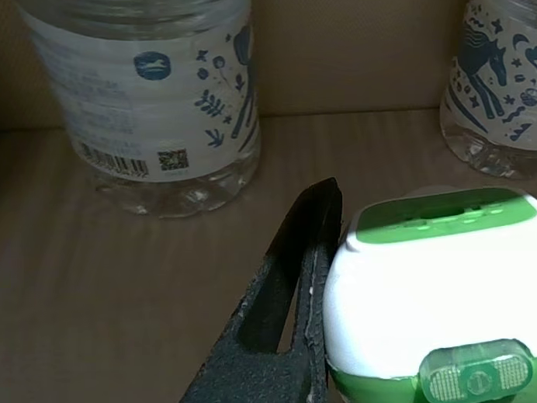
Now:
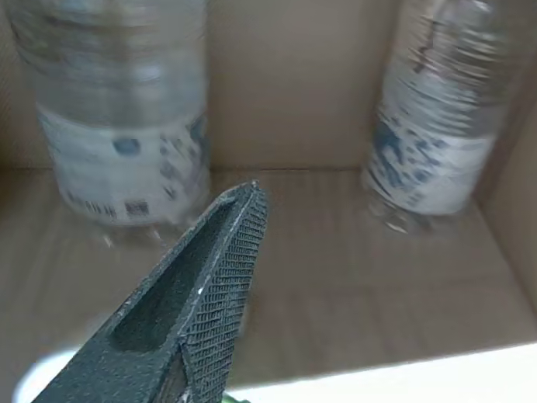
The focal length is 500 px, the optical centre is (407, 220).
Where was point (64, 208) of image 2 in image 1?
[83, 173]
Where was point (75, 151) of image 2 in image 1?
[85, 80]
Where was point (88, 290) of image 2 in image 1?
[122, 272]
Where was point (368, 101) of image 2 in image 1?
[447, 13]
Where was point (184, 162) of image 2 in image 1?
[229, 92]
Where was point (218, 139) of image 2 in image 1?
[263, 76]
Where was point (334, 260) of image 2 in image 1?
hidden
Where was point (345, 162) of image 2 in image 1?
[416, 100]
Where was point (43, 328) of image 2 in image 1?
[68, 326]
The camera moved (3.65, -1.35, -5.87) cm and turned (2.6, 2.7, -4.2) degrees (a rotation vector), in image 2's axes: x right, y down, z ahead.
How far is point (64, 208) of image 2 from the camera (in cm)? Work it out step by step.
Match in image 1: (83, 173)
Lens distortion: small
With the camera's turn undone = (83, 173) rotated by (-2.6, -2.7, 4.2) degrees = (54, 170)
Shift in y = 170 - 208 = -38 px
Pixels from centre = 170 - 220 = -50 px
Depth = (focal length × move down - pixels from centre × move ahead) / shift = (500 × (-1.35) - (-50) × (-5.87)) / (-38) = (-675 - 293.5) / (-38) = -968.5 / (-38) = 25.5 cm
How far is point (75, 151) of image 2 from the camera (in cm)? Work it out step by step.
Match in image 1: (85, 80)
Lens distortion: small
With the camera's turn undone = (85, 80) rotated by (-2.6, -2.7, 4.2) degrees = (66, 76)
Shift in y = 76 - 151 = -75 px
Pixels from centre = 76 - 220 = -144 px
Depth = (focal length × move down - pixels from centre × move ahead) / shift = (500 × (-1.35) - (-144) × (-5.87)) / (-75) = (-675 - 845.28) / (-75) = -1520.28 / (-75) = 20.3 cm
